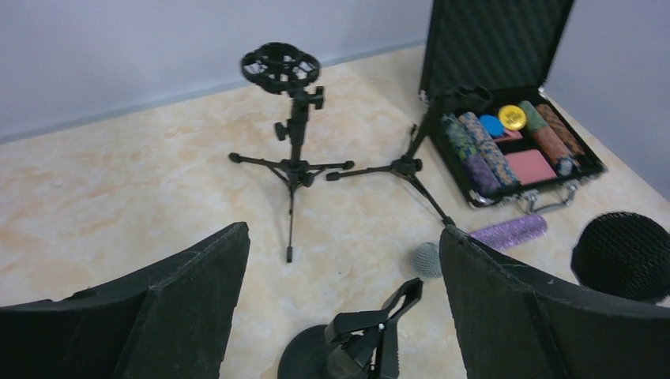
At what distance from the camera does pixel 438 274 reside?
18.05 inches

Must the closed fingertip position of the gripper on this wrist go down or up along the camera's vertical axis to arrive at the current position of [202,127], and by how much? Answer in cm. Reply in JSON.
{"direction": "up", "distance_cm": 12.3}

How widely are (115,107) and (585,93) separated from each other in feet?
3.15

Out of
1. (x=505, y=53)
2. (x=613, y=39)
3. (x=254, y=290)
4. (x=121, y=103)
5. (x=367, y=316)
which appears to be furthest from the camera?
(x=613, y=39)

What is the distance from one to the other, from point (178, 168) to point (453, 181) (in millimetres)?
449

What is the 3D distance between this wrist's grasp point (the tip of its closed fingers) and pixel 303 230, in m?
0.35

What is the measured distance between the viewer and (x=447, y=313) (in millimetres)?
465

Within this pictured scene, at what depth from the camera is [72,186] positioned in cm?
47.1

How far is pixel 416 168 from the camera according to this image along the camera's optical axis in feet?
1.81

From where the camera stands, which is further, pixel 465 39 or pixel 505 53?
pixel 505 53

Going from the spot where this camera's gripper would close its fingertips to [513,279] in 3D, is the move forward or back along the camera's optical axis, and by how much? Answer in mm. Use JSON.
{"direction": "back", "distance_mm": 64}

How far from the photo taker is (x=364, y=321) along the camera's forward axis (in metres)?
0.22

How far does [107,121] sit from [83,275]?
255mm

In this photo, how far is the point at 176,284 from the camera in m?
0.09

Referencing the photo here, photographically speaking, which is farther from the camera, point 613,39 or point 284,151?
point 613,39

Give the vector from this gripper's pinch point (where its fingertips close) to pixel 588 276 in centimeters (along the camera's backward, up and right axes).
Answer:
(-5.4, -3.3, 14.9)

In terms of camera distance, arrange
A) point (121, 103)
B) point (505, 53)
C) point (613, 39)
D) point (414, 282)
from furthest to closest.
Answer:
point (613, 39) → point (505, 53) → point (121, 103) → point (414, 282)

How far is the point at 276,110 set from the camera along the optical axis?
615 millimetres

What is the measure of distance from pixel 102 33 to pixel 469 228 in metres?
0.61

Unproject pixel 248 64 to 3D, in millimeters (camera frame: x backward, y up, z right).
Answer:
(-406, 149, -110)

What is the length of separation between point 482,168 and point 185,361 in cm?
54.8

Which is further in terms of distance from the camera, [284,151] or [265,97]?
[265,97]

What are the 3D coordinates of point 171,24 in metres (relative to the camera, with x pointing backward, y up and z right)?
(-0.510, 0.250, -0.256)

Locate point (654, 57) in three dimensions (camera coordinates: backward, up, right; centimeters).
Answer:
(-65.2, 25.5, 60.6)

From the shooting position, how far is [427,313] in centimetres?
46.1

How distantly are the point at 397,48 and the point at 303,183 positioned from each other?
49.5 cm

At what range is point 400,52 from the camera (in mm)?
775
